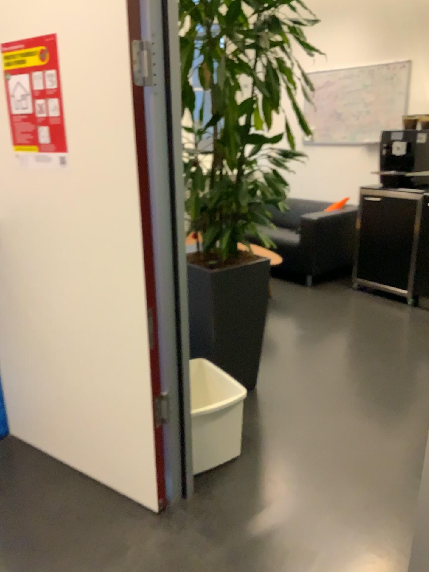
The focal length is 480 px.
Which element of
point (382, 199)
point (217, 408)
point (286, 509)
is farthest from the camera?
point (382, 199)

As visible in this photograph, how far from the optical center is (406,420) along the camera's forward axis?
93.6 inches

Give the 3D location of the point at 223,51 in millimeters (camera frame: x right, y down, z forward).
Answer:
(44, -1016, 2145)

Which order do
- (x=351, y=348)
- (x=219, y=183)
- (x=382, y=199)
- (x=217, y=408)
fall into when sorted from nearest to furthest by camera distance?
(x=217, y=408), (x=219, y=183), (x=351, y=348), (x=382, y=199)

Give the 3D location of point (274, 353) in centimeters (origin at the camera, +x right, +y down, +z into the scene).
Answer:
(40, 47, 312)

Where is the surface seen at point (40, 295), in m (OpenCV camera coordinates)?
(-0.66, 0.06, 1.85)

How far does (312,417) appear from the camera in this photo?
7.87 feet

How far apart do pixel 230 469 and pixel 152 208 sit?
1194 mm

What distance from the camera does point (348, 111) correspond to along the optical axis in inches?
180

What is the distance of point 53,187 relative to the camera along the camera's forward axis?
165cm

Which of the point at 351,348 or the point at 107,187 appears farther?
the point at 351,348

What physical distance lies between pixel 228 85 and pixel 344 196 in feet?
9.64

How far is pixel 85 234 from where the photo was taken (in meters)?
1.61

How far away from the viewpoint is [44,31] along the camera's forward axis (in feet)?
4.89

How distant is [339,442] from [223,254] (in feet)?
3.37

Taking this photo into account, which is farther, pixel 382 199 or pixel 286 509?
pixel 382 199

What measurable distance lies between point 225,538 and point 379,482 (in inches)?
26.9

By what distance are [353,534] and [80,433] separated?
109 cm

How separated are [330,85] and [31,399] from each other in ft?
12.9

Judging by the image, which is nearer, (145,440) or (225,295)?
(145,440)

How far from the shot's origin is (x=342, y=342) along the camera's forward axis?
327 centimetres

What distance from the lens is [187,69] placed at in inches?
83.7

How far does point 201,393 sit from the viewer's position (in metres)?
2.06
